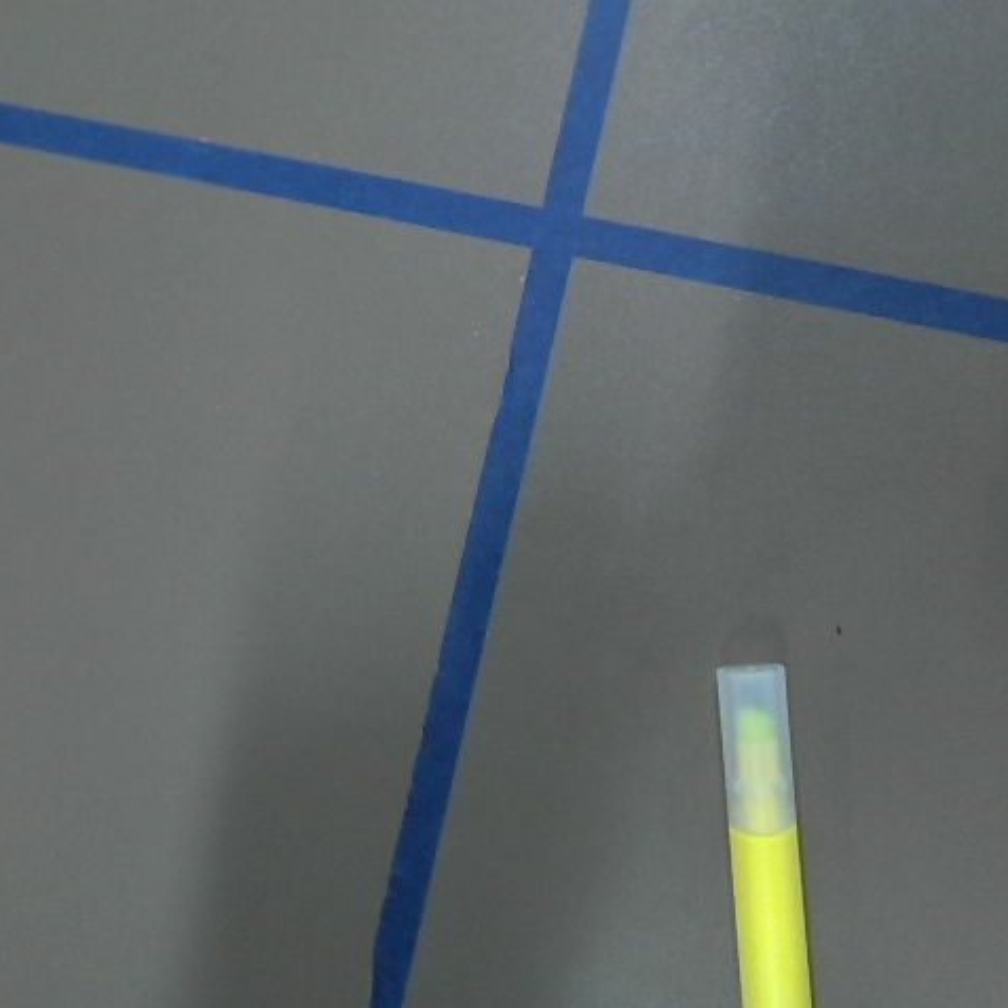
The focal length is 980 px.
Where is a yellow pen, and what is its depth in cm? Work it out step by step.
Pixel: (755, 719)
Endpoints: (729, 843), (798, 837)
Span in the image = √((798 - 729)² + (843 - 837)²) = 69 px
Actual span ≈ 1.6 cm
Depth = focal length × actual span / span in the image = 980 × 1.6 / 69 = 22.7 cm
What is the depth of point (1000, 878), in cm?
22.7
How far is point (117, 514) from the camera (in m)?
0.25
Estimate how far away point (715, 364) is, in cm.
23.4
